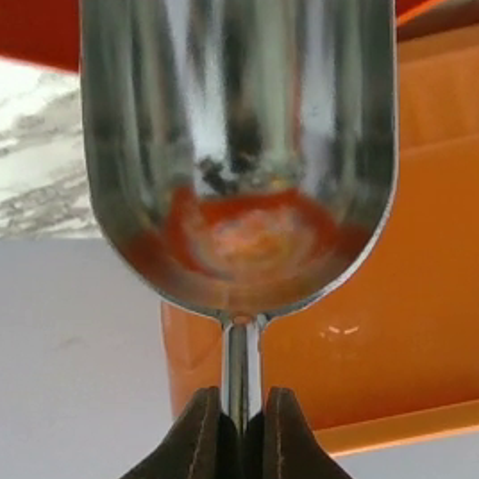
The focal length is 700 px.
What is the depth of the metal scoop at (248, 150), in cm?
11.2
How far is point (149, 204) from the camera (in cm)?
11.3
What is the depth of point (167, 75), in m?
0.11
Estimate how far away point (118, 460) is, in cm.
59.5
